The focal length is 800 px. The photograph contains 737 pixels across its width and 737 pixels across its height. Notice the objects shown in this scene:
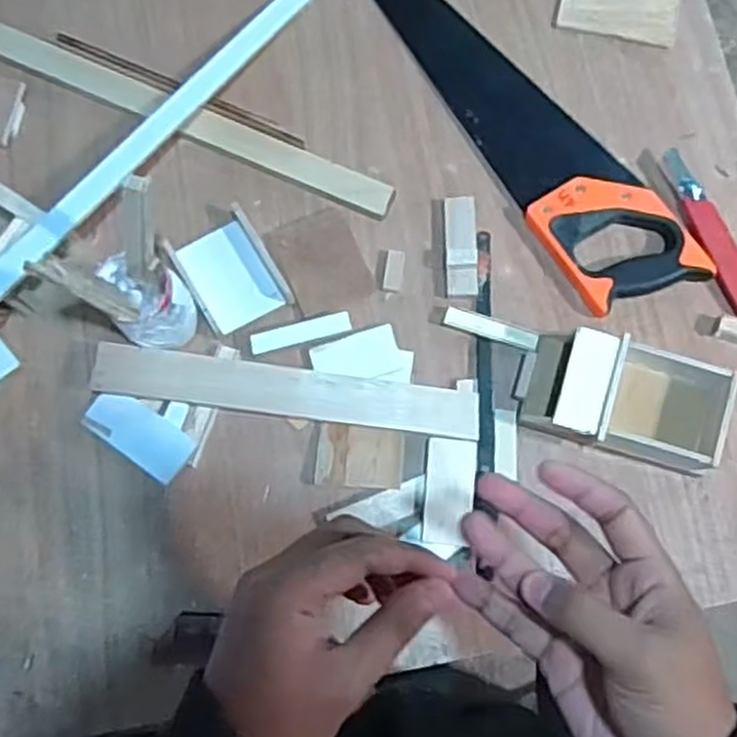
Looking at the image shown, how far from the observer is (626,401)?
684 millimetres

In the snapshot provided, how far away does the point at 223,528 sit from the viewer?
0.694m

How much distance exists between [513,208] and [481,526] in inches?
17.65

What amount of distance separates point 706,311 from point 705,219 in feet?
0.289

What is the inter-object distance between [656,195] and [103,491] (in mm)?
559

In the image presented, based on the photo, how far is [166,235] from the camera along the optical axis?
2.493ft

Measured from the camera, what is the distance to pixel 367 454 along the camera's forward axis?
0.692 m

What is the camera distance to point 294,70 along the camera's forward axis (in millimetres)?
797

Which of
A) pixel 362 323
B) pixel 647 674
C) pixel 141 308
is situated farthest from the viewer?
pixel 362 323

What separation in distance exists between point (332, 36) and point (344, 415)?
38.9 cm

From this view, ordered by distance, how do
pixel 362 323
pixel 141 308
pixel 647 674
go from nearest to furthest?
pixel 647 674, pixel 141 308, pixel 362 323

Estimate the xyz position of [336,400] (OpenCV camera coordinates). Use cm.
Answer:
(-2.8, 2.8, 70.5)

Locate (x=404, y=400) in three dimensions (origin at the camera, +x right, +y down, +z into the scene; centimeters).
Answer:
(3.2, 2.8, 70.4)

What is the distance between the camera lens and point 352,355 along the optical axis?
0.716 m

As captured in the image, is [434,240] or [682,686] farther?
[434,240]

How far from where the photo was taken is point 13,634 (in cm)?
68.0

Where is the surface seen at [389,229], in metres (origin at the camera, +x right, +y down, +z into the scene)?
(0.020, -0.129, 0.750)

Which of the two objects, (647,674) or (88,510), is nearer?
(647,674)

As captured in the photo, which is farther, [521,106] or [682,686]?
[521,106]

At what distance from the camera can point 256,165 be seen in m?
0.774

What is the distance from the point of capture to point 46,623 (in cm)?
68.1

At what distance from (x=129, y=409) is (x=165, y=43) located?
0.374 m

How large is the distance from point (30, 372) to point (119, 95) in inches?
11.00
